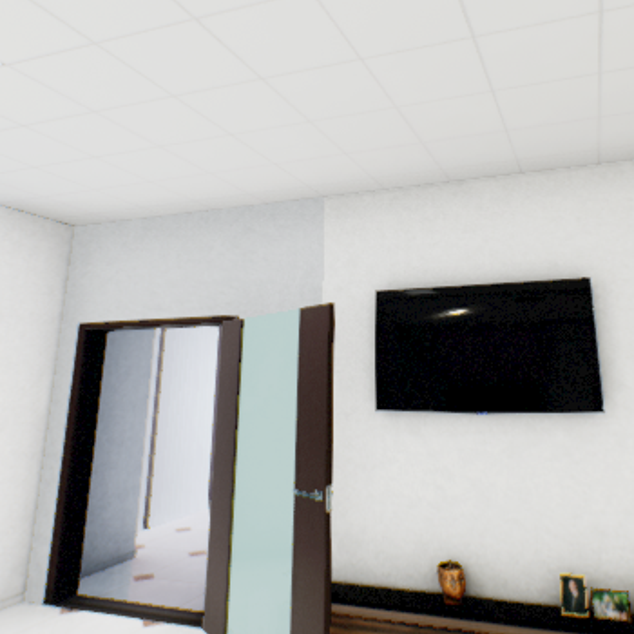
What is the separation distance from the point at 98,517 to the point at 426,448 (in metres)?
3.41

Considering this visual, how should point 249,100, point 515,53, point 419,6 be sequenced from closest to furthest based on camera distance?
1. point 419,6
2. point 515,53
3. point 249,100

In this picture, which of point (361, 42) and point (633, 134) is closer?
point (361, 42)

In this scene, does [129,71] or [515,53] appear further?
[129,71]

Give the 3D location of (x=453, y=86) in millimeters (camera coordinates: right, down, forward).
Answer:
(664, -1122, 2606)

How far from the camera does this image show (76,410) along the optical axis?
5.23 metres

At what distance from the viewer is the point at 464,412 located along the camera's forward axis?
12.3 ft

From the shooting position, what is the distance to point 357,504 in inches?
161

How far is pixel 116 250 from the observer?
5.27 metres

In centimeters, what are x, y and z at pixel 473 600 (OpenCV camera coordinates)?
(95, 163, 365)

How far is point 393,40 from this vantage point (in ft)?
7.39

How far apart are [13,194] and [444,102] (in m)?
3.43

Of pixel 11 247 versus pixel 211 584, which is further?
pixel 11 247

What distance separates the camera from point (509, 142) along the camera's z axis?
3.25 meters

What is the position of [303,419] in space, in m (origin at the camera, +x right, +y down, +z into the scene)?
(-0.06, 0.57, 3.61)

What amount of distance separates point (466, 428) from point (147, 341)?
3.76 m

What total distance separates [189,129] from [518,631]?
127 inches

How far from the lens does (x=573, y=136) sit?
10.3 ft

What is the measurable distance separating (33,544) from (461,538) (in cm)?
347

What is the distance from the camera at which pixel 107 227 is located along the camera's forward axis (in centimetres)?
535

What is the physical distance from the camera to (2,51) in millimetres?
2505

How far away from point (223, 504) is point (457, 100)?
3128 millimetres

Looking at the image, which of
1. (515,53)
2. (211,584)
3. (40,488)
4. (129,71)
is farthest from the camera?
(40,488)
